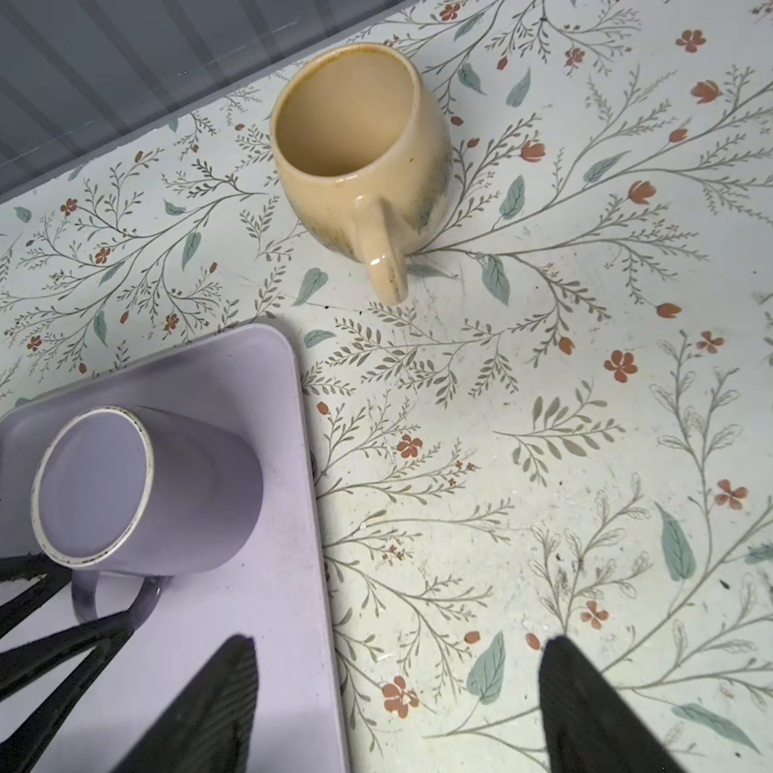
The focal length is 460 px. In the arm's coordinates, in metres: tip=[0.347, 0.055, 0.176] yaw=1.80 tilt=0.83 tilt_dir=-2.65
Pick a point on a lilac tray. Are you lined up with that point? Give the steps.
Lilac tray: at (229, 379)
Going straight down, the gripper lands at: (478, 602)
Gap right in the picture ≈ -0.165 m
Gap up in the picture ≈ 0.135 m
Picture right, in the arm's axes = (cos(yaw), sin(yaw)) = (cos(1.80), sin(1.80)) = (-0.227, 0.974)
Picture up, in the arm's axes = (-sin(yaw), cos(yaw)) = (-0.974, -0.227)
Move = gap right * picture right + gap up * picture up = -0.165 * (-0.227, 0.974) + 0.135 * (-0.974, -0.227) = (-0.094, -0.191) m
New position = tip + move = (0.347, 0.055) + (-0.094, -0.191) = (0.253, -0.136) m
Distance to move = sqrt((-0.094)^2 + (-0.191)^2) = 0.213 m
Lined up (within 0.02 m)? 0.213 >= 0.02, so no
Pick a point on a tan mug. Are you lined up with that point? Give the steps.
Tan mug: at (361, 131)
Going straight down, the gripper lands at: (478, 602)
Gap right in the picture ≈ -0.052 m
Gap up in the picture ≈ 0.264 m
Picture right, in the arm's axes = (cos(yaw), sin(yaw)) = (cos(1.80), sin(1.80)) = (-0.227, 0.974)
Picture up, in the arm's axes = (-sin(yaw), cos(yaw)) = (-0.974, -0.227)
Move = gap right * picture right + gap up * picture up = -0.052 * (-0.227, 0.974) + 0.264 * (-0.974, -0.227) = (-0.245, -0.111) m
New position = tip + move = (0.347, 0.055) + (-0.245, -0.111) = (0.102, -0.056) m
Distance to move = sqrt((-0.245)^2 + (-0.111)^2) = 0.269 m
Lined up (within 0.02 m)? 0.269 >= 0.02, so no
